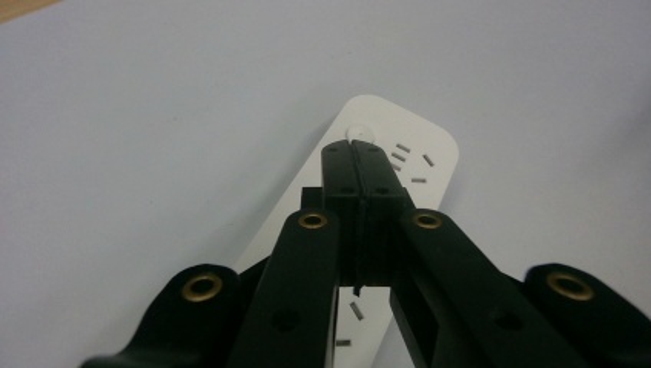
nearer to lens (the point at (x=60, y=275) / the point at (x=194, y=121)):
point at (x=60, y=275)
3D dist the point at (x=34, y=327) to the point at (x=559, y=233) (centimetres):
28.1
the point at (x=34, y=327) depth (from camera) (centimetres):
15.2
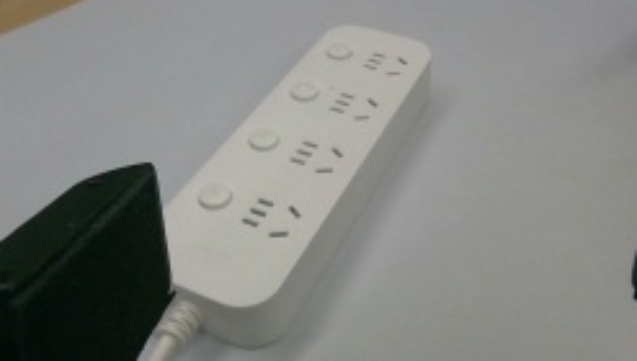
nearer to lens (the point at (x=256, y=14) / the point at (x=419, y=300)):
point at (x=419, y=300)
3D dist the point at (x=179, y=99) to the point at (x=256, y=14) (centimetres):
11.0
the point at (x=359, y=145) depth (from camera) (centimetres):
27.8
